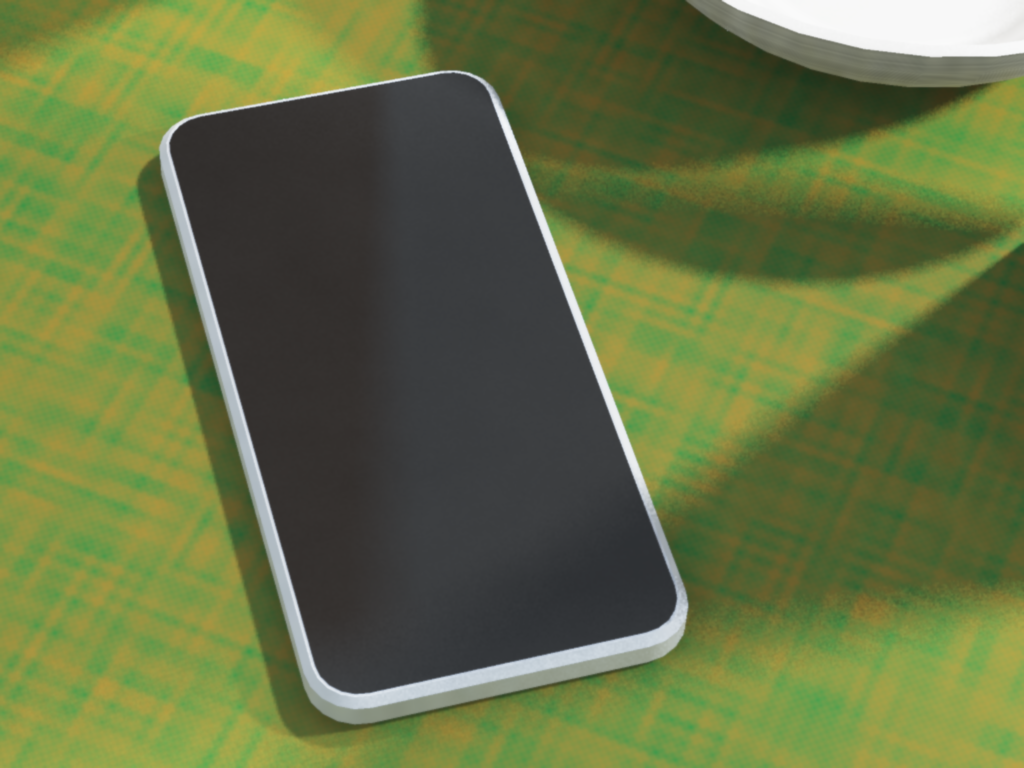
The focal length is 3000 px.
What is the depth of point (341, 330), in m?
0.571
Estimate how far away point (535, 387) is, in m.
0.564
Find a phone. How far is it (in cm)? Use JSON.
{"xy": [416, 400], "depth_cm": 56.2}
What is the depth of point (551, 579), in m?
0.537
